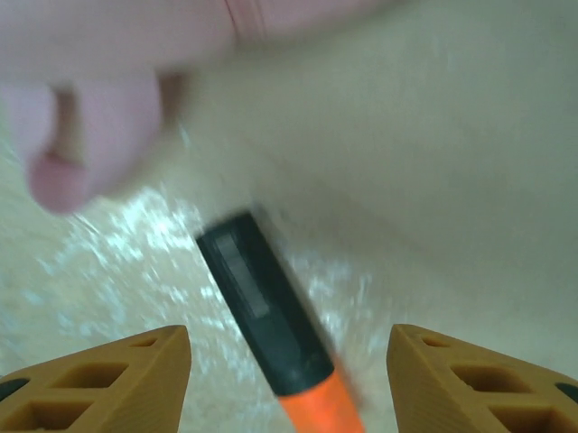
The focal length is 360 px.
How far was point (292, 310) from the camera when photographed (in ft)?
0.439

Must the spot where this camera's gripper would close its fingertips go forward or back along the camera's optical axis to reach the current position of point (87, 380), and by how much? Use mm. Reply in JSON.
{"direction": "back", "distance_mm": 21}

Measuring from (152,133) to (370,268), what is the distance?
101 millimetres

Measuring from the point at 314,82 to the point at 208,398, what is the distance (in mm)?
142

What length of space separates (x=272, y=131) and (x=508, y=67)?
87 mm

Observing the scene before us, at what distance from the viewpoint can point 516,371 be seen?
0.222 ft

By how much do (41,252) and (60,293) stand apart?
0.78 inches

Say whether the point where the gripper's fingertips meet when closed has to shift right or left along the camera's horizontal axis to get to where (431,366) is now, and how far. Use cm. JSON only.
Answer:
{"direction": "right", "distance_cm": 2.8}

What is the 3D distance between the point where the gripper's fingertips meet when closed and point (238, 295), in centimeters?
4.5

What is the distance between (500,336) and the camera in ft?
0.476

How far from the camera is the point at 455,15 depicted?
0.402ft

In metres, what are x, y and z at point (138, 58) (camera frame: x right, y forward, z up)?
(-0.055, 0.132, 0.058)

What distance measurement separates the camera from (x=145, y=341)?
0.267 ft

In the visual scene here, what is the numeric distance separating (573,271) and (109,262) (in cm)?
18.7

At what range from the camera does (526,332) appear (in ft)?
0.473

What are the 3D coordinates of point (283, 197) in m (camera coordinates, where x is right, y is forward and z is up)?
(-0.001, 0.139, 0.007)

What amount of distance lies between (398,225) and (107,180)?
11.7cm

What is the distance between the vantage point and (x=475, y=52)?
125 mm

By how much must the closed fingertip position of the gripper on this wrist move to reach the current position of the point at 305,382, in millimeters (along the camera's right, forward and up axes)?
(7, 42, -31)

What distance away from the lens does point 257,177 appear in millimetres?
138

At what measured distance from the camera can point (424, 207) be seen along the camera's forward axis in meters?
0.137

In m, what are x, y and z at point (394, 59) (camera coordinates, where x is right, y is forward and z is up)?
(0.038, 0.127, 0.056)
